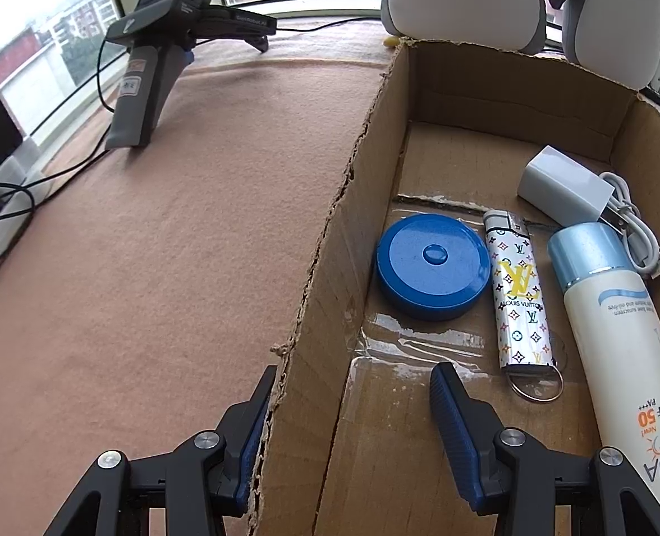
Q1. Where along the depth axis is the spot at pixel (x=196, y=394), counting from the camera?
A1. 5.3 in

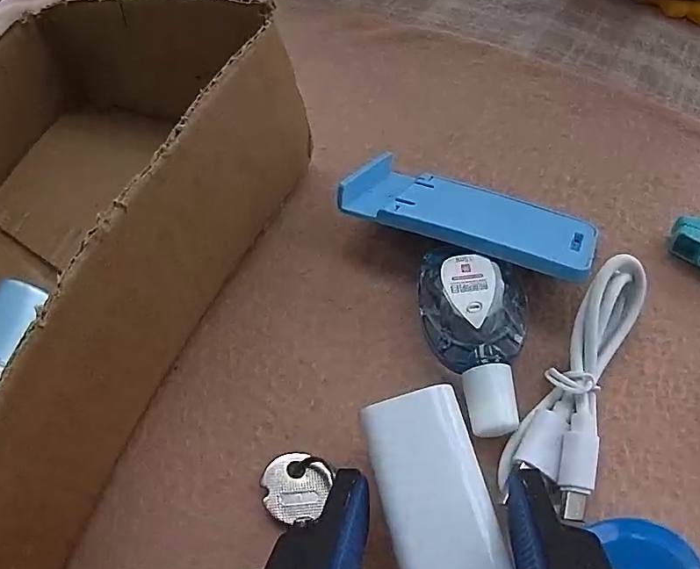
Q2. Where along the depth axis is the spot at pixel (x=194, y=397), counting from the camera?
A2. 6.4 in

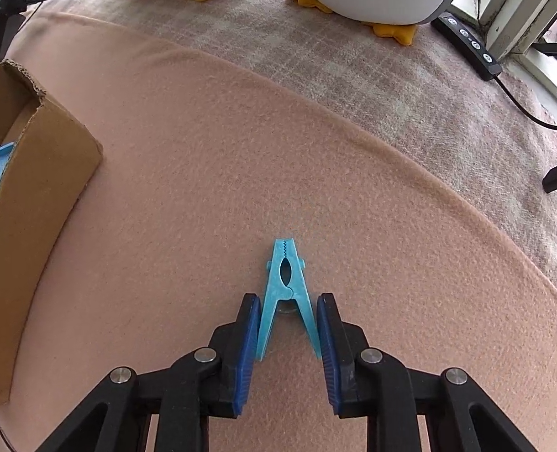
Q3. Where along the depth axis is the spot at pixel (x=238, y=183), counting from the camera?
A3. 5.6 in

